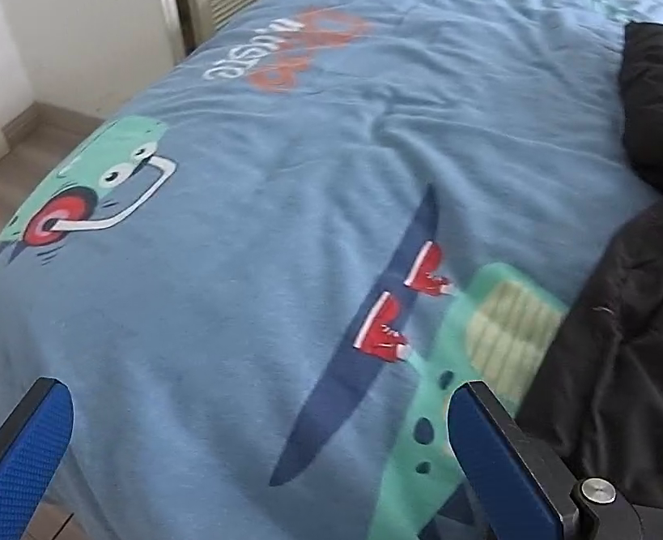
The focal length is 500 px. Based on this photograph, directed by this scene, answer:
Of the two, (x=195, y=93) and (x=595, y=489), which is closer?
(x=595, y=489)

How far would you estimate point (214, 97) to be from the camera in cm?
44.5

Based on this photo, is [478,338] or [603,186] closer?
[478,338]

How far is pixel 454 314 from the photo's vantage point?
298 mm

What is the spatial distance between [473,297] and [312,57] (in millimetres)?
318

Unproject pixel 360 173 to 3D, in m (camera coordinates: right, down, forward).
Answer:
(0.023, -0.073, 0.375)

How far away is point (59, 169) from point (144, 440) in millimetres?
289

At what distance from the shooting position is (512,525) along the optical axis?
79 millimetres

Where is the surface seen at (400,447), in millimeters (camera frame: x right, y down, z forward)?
(37, 92, 246)

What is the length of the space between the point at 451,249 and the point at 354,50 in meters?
0.28

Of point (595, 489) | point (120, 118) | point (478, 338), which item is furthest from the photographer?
point (120, 118)

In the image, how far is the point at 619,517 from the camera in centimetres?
6.6

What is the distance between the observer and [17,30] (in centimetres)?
102.8

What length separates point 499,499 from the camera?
0.09 m

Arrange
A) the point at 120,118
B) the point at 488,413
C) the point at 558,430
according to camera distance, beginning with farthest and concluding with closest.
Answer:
1. the point at 120,118
2. the point at 558,430
3. the point at 488,413

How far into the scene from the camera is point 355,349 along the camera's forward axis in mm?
282

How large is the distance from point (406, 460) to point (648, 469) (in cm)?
12.5

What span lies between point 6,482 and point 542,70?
1.809ft

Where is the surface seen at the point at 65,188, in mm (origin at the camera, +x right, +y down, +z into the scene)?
(-225, -69, 378)

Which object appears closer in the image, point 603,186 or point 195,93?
point 603,186

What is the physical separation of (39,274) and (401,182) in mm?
278

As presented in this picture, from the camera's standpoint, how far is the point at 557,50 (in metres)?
0.50

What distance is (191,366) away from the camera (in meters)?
0.27
